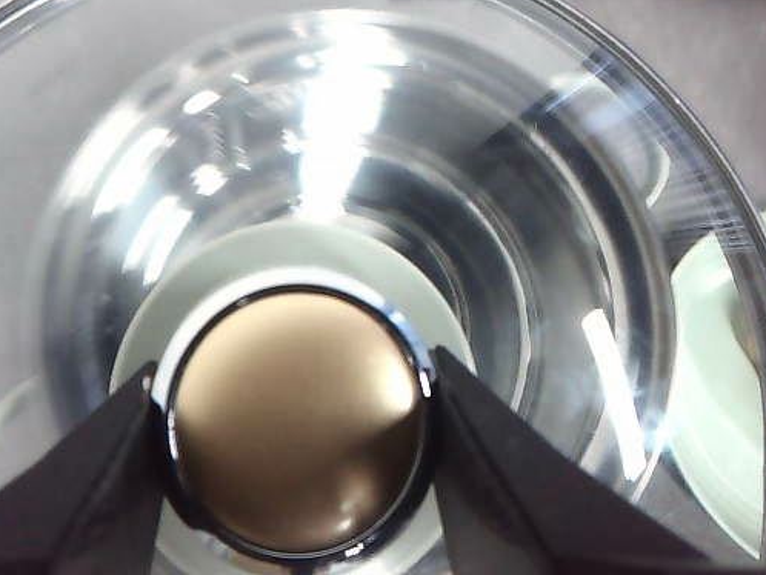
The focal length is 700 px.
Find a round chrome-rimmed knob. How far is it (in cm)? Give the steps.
Position in the image: (293, 389)
Opposite edges: (168, 420), (424, 407)
Size in pixels = √((424 − 168)² + (420 − 407)²) = 256 px
Physical size ≈ 3.9 cm
Depth = focal length × physical size ÷ size in pixels = 700 × 3.9 ÷ 256 = 10.7 cm
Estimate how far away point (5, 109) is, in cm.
18.5
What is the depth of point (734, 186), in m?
0.174
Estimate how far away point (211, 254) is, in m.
0.131
